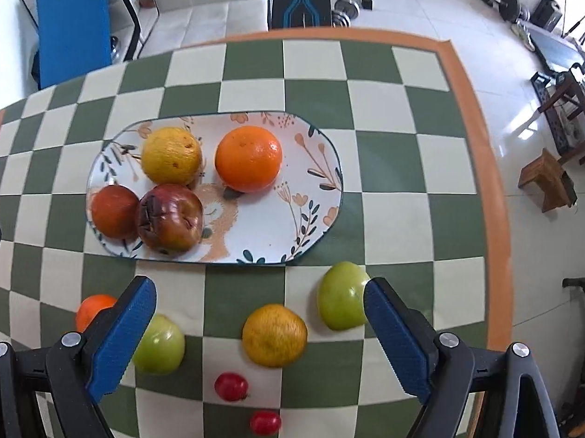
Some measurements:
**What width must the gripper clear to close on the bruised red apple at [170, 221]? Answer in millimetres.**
59

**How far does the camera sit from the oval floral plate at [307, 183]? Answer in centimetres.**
28.5

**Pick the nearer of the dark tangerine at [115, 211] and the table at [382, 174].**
dark tangerine

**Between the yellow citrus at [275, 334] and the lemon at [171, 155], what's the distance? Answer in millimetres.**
179

